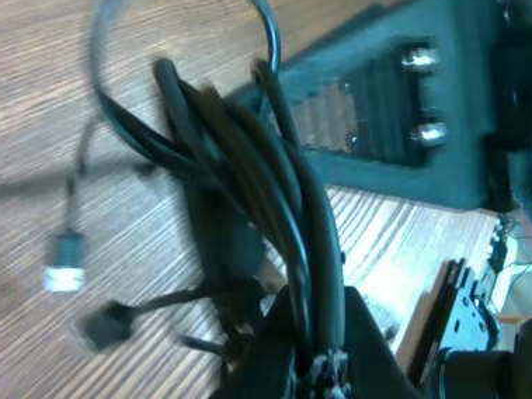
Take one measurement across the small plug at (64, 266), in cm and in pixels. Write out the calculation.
True size ≈ 3.2 cm
Edge pixels: (64, 232), (64, 291)
Size in the image = 291 - 232 = 59 px
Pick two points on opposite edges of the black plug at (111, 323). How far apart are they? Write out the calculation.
True size ≈ 2.2 cm
Edge pixels: (102, 309), (123, 342)
Size in the image = sqrt((123 - 102)^2 + (342 - 309)^2) = 39 px
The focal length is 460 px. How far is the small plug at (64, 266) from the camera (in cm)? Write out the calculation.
Distance from the camera = focal length * true size / size in the image = 460 * 3.2 / 59 = 24.9 cm
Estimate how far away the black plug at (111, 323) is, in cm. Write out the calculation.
Distance from the camera = focal length * true size / size in the image = 460 * 2.2 / 39 = 25.9 cm
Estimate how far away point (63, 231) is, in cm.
25.3
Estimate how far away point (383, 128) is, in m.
0.133
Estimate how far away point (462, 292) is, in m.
0.482
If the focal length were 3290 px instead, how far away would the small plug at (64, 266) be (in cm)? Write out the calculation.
Distance from the camera = focal length * true size / size in the image = 3290 * 3.2 / 59 = 178.4 cm
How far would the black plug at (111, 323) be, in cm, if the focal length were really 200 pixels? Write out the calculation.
Distance from the camera = focal length * true size / size in the image = 200 * 2.2 / 39 = 11.3 cm
